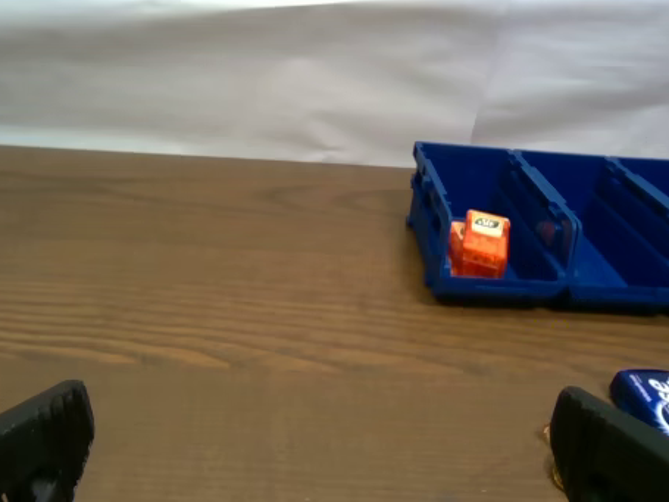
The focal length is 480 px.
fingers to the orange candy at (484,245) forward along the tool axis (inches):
11.2
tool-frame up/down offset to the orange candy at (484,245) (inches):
down 4.1
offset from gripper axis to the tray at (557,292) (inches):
right 7.1 and down 5.2
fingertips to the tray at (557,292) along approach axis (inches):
10.2
